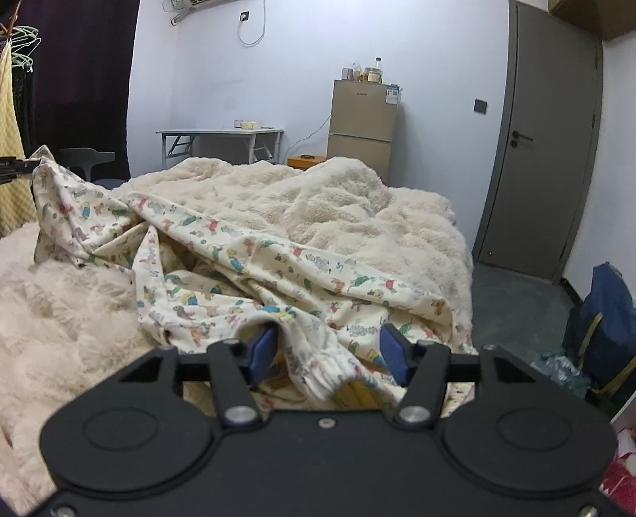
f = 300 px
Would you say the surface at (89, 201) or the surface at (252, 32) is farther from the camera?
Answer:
surface at (252, 32)
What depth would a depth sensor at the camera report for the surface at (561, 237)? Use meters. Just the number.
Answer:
1.75
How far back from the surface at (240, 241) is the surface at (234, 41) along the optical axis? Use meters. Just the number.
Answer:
1.65
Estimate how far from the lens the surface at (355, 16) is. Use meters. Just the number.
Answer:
1.64
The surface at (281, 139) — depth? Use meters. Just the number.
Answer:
2.20
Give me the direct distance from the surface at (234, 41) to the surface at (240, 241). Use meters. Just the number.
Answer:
2.60
